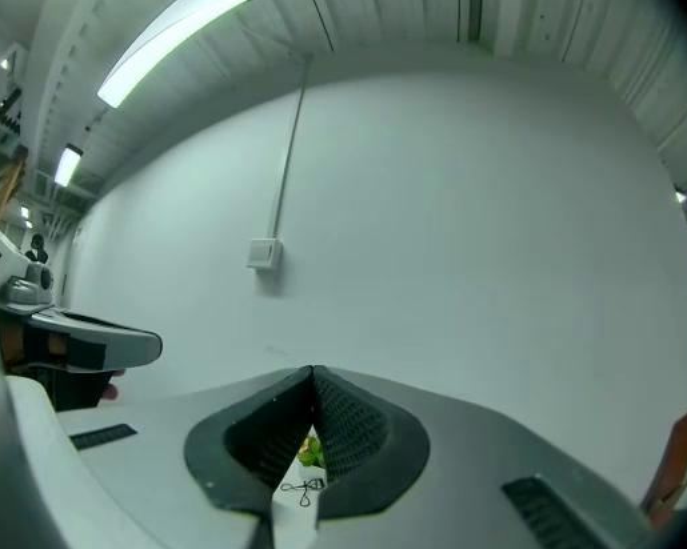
Estimate, in the real 3D scene, the distance from the surface at <379, 351> to the surface at <150, 349>. [millimetres] No need to be exact. Tell me briefly. Just about 416mm.
how far between the surface at <318, 177> and the surface at <455, 277>
[millimetres] No need to be exact. Tell me briefly. It's about 472mm.
How far is the surface at <339, 139> from the surface at <202, 99>, in millimetres? No need to be exact. Tell me briefly. Just about 1303mm.
For this image, determine the depth of the surface at <202, 99>. [millimetres] No need to be exact. Tell me briefly. Around 937mm.
Could you estimate how far the surface at <379, 351> is from the camera, in millimetres? No need to be exact. Tell me briefly. The surface at <379, 351> sits about 440mm away.
What's the z-distance of the surface at <339, 139> from the camera, in millimetres? No need to be exact. Tell me briefly. 598mm from the camera.
From where the camera sits, does the surface at <235, 89> lie nearer than the surface at <455, 277>? (Y/N) N
